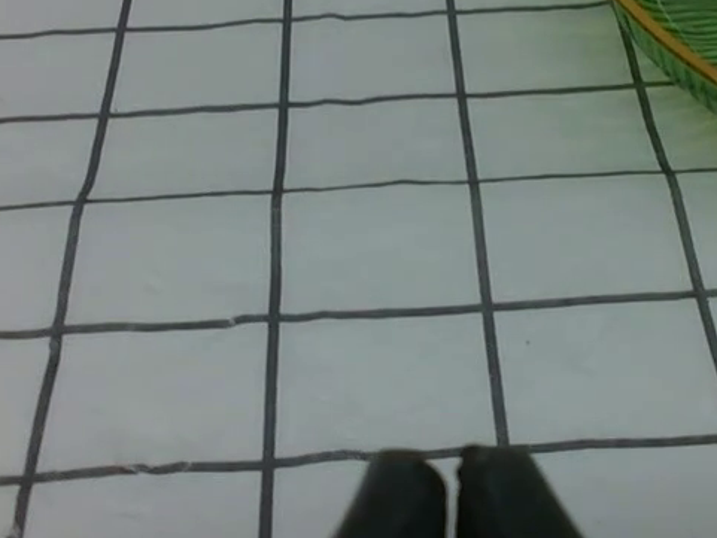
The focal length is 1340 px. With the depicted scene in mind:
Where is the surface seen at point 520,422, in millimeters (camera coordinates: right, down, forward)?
(33, 31, 272)

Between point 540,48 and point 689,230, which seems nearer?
point 689,230

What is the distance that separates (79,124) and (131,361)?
0.278 feet

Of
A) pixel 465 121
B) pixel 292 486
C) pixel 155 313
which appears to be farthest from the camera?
pixel 465 121

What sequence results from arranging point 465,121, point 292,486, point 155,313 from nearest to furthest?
1. point 292,486
2. point 155,313
3. point 465,121

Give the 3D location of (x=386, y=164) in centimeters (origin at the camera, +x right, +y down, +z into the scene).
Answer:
(0.7, -2.6, 33.0)

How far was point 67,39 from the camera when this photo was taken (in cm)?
37.5

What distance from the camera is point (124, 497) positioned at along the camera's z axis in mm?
264

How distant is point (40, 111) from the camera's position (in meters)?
0.352

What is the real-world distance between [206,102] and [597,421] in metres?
0.141

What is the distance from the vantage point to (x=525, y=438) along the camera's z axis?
26.9 cm

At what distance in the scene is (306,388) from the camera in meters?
0.281

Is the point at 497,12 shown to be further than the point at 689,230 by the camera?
Yes

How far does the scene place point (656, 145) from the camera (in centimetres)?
33.1

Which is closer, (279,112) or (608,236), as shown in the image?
(608,236)

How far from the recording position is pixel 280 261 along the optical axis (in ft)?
1.010

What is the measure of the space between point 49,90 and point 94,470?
0.128 m

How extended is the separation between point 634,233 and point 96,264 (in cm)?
12.4

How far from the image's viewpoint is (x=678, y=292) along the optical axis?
0.969ft

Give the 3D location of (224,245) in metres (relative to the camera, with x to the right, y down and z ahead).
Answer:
(-0.031, -0.006, 0.313)

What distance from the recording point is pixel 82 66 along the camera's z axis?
1.199ft

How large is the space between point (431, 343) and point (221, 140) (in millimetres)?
87

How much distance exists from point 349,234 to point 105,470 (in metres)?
0.081
